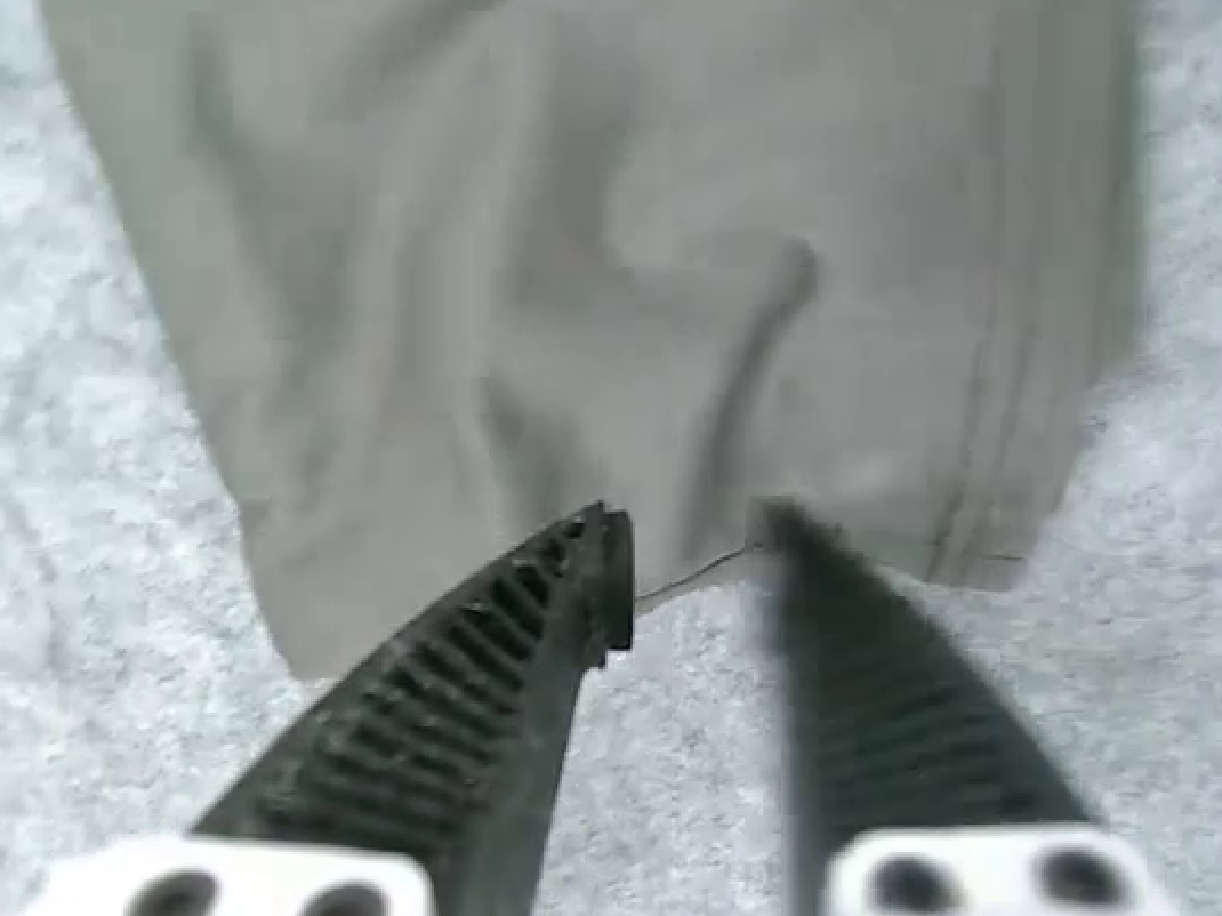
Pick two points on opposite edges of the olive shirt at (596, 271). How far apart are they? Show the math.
Physical size: about 19.2 cm
Edges: (145, 271), (1136, 271)
Size in the image = 1136 - 145 = 991 px
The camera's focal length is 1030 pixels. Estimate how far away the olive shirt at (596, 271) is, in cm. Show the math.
Distance from the camera = focal length * physical size / size in the image = 1030 * 19.2 / 991 = 20.0 cm
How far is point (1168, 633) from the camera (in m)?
0.232
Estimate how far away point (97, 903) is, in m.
0.073
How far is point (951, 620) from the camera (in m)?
0.229
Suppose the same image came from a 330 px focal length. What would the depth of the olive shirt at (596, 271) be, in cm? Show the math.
Distance from the camera = focal length * physical size / size in the image = 330 * 19.2 / 991 = 6.4 cm
